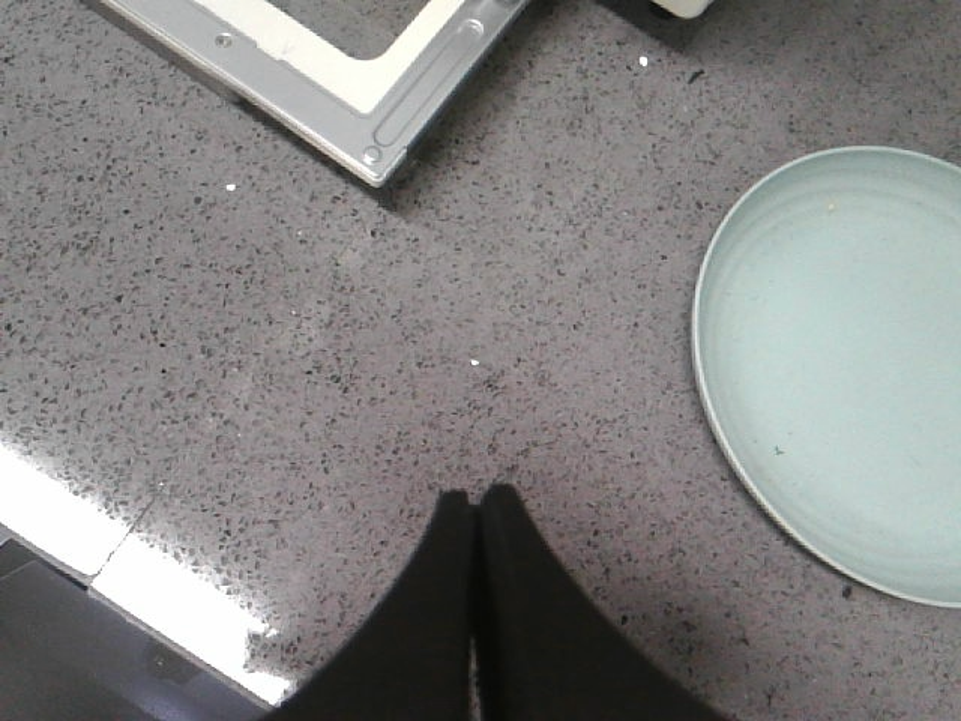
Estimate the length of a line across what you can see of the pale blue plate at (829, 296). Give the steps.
True span ≈ 18.2 cm
Edges: (826, 152), (826, 561)
Apparent span = 561 − 152 = 409 px
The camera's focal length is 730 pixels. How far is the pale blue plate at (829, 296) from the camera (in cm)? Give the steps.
Depth = focal length × true span ÷ apparent span = 730 × 18.2 ÷ 409 = 32.5 cm
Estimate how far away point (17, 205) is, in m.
0.298
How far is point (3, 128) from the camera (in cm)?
30.7
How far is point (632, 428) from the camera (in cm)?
31.4
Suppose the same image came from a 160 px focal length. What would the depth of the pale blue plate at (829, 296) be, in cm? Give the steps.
Depth = focal length × true span ÷ apparent span = 160 × 18.2 ÷ 409 = 7.1 cm
